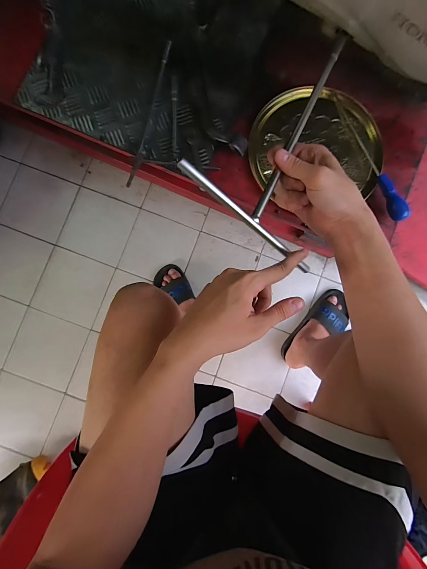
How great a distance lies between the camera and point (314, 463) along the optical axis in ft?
1.17

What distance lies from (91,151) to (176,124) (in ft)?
1.51

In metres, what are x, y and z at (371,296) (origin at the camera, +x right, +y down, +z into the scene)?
(0.171, 0.013, 0.307)

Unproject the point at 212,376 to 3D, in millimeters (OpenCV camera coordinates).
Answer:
(-4, 278, 850)

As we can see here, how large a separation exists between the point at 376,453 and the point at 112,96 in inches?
28.56

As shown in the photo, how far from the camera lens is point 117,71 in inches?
22.38

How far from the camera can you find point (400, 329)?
0.29 m

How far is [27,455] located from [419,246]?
1.28m

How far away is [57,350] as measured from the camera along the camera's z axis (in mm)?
852

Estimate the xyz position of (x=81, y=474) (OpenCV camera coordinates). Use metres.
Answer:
(-0.127, 0.183, 0.272)

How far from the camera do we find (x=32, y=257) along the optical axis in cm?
86.4

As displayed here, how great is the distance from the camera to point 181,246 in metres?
0.88

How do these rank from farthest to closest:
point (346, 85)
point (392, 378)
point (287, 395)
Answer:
1. point (287, 395)
2. point (346, 85)
3. point (392, 378)

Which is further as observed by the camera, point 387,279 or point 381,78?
point 381,78

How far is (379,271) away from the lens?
301mm

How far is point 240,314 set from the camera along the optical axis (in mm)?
275

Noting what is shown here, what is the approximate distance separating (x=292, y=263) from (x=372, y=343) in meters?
0.12

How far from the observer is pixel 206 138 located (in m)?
0.56

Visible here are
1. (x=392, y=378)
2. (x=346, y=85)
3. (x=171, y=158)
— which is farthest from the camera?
(x=346, y=85)

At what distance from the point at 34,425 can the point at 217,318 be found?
2.808 ft

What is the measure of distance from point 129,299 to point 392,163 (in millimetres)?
582

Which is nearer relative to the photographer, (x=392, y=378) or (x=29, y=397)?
(x=392, y=378)

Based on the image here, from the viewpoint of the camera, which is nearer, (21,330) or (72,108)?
(72,108)
